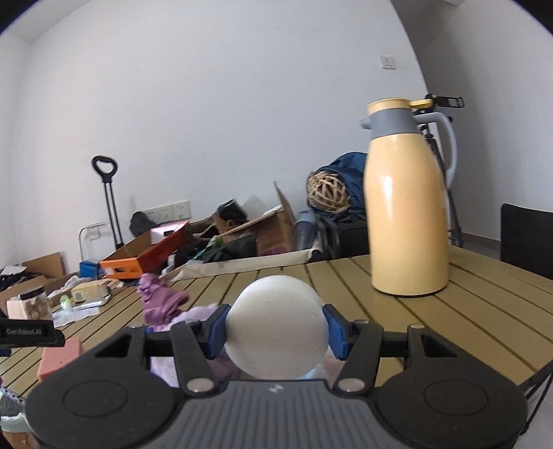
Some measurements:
[request] Determine whether the point at (399, 117) is positioned farther from the camera than the point at (162, 133). (Y/N)
[reply] N.
[request] What distance is there between the point at (348, 167) and the point at (113, 323), in mm? No need to be exact.
[reply] About 1013 mm.
[request] How far back from the lens is the point at (348, 167), in mm? No need to be exact.
[reply] About 1036 mm.
[request] How far into the scene is the point at (81, 195), counting from the camera, in mm? No need to be exact.
[reply] About 1178 mm.
[request] Is the distance from the camera to the point at (113, 323) smaller than the distance from the camera to the point at (354, 48)? (Y/N)
[reply] Y.
[request] Can you tell if the point at (259, 420) is more than 80 mm away from the camera? (Y/N)
[reply] N.
[request] Distance between the point at (162, 133) and the point at (354, 48) please
Use mm. No need to be exact.
[reply] About 1161 mm.
